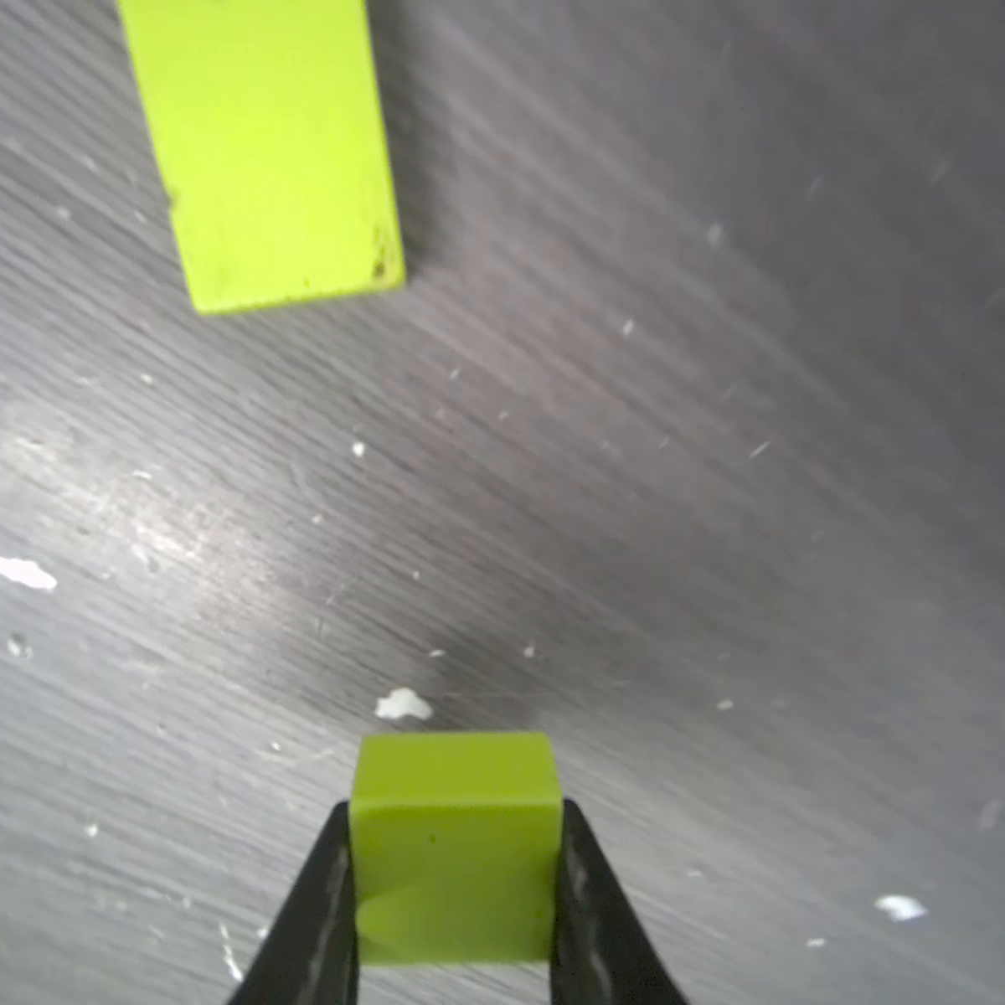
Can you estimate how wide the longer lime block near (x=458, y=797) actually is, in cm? 2.9 cm
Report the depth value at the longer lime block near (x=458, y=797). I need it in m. 0.079 m
